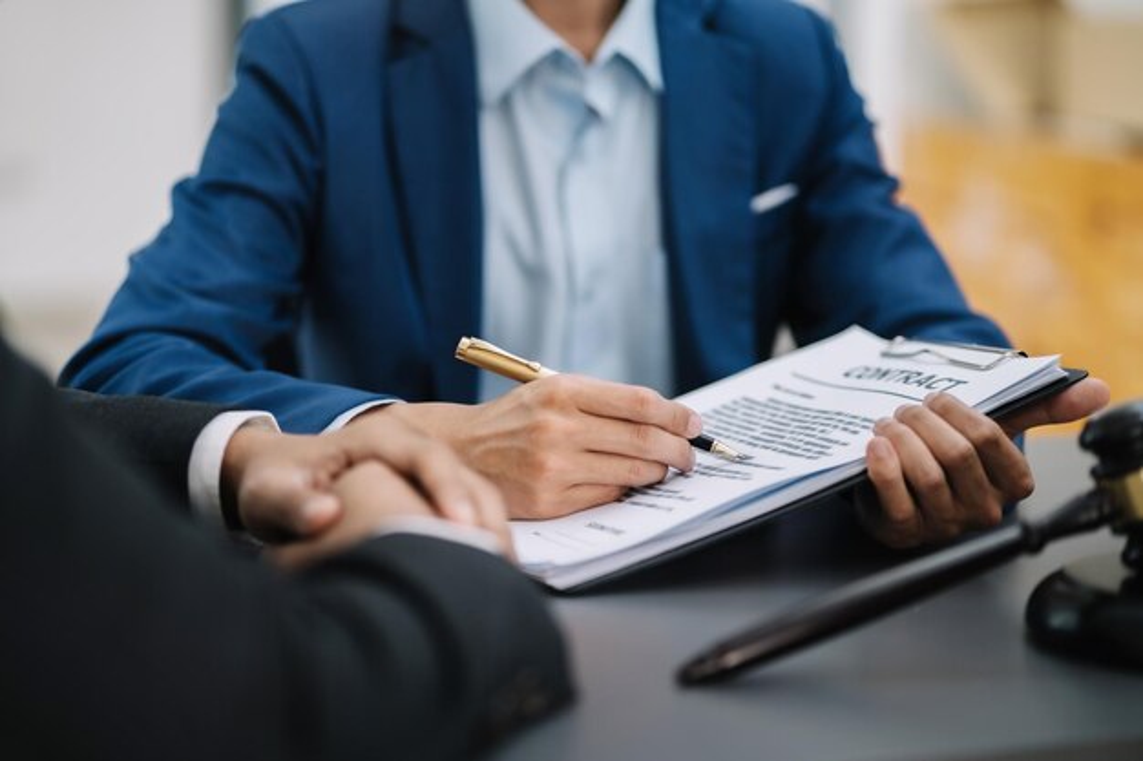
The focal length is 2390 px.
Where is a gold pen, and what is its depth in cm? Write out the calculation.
Pixel: (537, 371)
Endpoints: (457, 345), (745, 458)
Size in pixels = sqrt((745 - 457)**2 + (458 - 345)**2) = 309 px
Actual size ~ 14.1 cm
Depth = focal length * actual size / size in pixels = 2390 * 14.1 / 309 = 109.1 cm
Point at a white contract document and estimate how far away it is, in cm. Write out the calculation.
Pixel: (780, 448)
Endpoints: (523, 562), (1054, 360)
Size in pixels = sqrt((1054 - 523)**2 + (562 - 360)**2) = 568 px
Actual size ~ 24.6 cm
Depth = focal length * actual size / size in pixels = 2390 * 24.6 / 568 = 103.5 cm
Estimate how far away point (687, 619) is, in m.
0.92
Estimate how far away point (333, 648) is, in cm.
77.5
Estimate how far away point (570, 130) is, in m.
1.42
